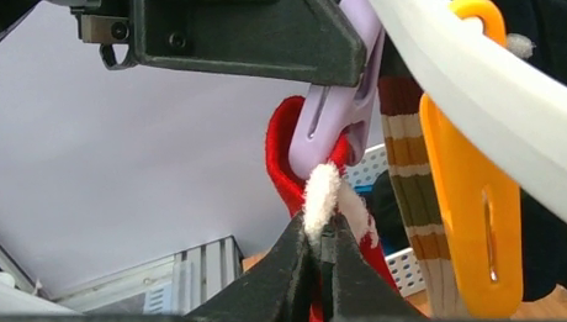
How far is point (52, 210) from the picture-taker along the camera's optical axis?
0.76 metres

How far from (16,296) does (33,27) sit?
320mm

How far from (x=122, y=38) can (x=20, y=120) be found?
1.851 feet

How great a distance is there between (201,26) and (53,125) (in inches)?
22.65

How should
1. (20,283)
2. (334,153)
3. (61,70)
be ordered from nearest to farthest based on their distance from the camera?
(334,153) < (61,70) < (20,283)

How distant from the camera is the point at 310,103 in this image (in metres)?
0.16

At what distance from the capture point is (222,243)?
805 millimetres

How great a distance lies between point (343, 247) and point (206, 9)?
0.10m

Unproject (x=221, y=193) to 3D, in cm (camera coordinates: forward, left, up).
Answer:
(76.8, 8.5, -4.5)

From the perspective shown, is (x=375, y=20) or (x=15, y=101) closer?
(x=375, y=20)

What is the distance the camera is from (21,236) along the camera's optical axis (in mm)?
771

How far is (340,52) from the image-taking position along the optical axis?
142 millimetres

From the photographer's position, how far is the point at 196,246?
0.81 m

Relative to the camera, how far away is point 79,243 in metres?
0.79

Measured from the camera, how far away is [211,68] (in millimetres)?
168

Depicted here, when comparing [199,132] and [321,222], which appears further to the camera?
[199,132]

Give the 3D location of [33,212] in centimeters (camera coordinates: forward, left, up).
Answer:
(75.4, 33.3, -7.0)

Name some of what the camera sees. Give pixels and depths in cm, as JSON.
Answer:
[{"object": "purple peg", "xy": [329, 109], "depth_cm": 15.4}]
